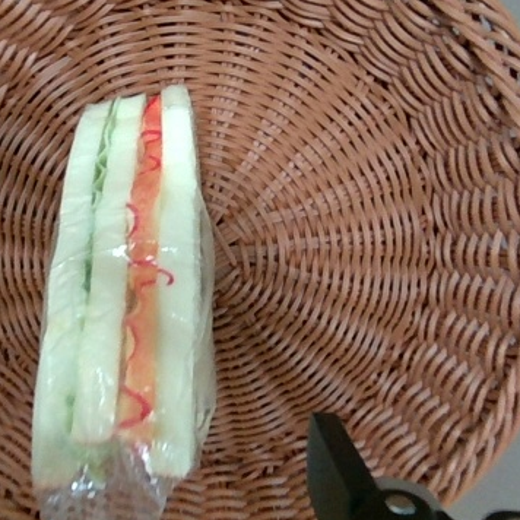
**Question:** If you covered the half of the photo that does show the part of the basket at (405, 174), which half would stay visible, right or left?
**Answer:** Left

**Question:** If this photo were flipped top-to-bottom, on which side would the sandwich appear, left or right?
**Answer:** Left

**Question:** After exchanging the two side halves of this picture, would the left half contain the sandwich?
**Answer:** No

